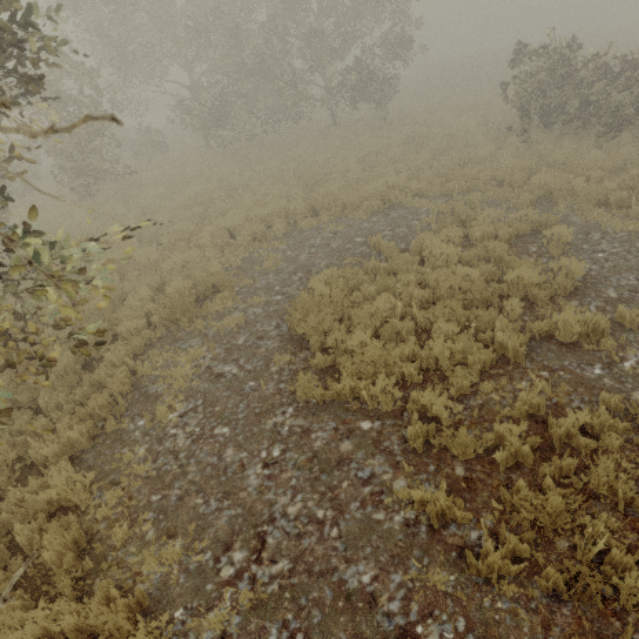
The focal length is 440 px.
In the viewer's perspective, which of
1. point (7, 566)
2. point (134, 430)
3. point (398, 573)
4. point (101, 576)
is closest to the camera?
point (398, 573)

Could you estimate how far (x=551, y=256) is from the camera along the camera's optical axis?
369 inches

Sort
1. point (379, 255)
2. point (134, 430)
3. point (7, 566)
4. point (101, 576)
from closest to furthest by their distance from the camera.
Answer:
point (101, 576), point (7, 566), point (134, 430), point (379, 255)

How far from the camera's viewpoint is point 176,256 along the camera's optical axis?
38.7ft

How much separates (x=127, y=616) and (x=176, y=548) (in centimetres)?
80

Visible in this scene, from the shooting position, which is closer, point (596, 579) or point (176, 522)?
point (596, 579)

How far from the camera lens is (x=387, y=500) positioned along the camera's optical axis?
5.08m

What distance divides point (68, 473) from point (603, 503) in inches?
254

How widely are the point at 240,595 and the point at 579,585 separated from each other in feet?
10.6

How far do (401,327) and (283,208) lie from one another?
28.6 ft

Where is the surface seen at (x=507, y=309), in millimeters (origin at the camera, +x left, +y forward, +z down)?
(-3312, 7513, -179)

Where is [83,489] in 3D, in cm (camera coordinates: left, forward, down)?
(312, 609, 227)

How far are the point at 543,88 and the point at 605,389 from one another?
15367 mm

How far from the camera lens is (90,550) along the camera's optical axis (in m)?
5.42

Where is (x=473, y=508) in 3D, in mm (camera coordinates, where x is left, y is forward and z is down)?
(-1736, 4811, 2135)

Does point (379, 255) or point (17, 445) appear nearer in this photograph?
point (17, 445)

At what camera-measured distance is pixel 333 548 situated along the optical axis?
4770 mm

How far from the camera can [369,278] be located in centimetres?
970

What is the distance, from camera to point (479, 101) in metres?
26.3

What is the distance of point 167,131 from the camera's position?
1372 inches

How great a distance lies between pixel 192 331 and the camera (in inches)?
375

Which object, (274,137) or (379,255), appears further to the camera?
(274,137)

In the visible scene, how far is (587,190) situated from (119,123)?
13.0m
